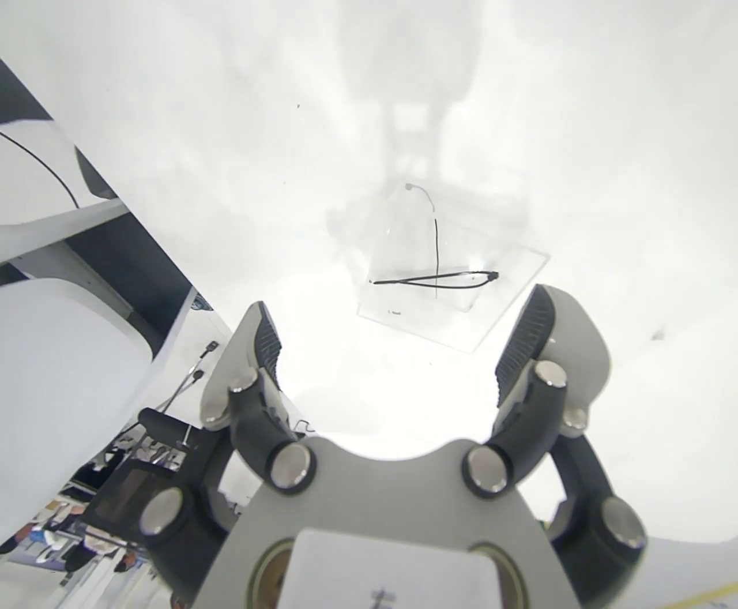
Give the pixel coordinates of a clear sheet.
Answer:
(485, 254)

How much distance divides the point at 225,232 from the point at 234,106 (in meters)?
0.100

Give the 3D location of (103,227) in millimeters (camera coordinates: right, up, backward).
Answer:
(-492, 98, -440)

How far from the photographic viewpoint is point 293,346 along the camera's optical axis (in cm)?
30.3

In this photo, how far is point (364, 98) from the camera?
0.145 metres

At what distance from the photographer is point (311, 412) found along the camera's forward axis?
39.9 cm

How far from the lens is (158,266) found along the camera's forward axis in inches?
20.06

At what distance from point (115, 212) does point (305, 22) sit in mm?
511

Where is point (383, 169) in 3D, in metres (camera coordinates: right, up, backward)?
(-0.005, 0.075, -0.166)

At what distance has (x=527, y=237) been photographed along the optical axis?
0.571 ft

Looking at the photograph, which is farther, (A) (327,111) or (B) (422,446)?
(B) (422,446)

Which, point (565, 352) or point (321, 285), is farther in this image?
point (321, 285)

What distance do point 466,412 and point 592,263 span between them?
0.222 m

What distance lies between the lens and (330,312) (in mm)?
256

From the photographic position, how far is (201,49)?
14.5 cm

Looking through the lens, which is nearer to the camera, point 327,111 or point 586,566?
point 586,566

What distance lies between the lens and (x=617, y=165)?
141 millimetres

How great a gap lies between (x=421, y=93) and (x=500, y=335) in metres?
0.192
